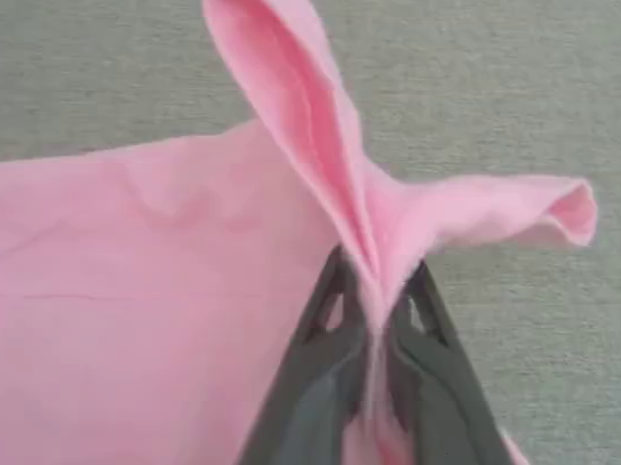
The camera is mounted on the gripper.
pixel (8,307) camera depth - 17.4 centimeters
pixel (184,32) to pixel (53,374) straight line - 13.8 centimeters
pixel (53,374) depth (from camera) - 16.7 centimeters
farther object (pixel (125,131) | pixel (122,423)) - Pixel (125,131)
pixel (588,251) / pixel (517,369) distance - 5.0 centimeters
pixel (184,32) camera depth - 22.9 centimeters
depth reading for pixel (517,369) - 17.9 centimeters
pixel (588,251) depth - 19.2 centimeters
